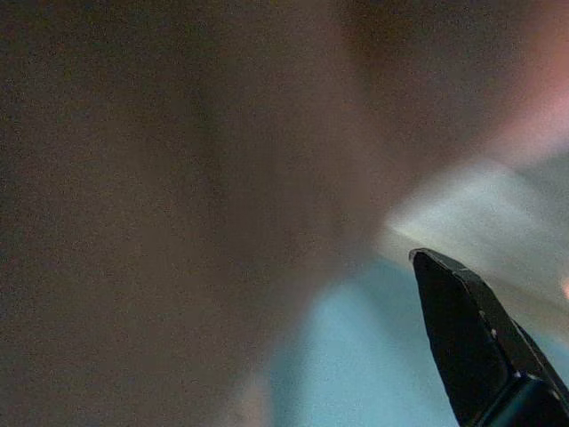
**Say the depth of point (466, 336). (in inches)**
About 3.2 in from the camera.

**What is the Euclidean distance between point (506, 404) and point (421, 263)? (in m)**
That's roughly 0.044 m.

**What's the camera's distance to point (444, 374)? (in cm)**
It's roughly 8.8 cm from the lens.

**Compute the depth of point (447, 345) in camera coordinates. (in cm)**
Its depth is about 8.9 cm.

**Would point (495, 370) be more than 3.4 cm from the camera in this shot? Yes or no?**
yes

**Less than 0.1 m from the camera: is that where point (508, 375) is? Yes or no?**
yes

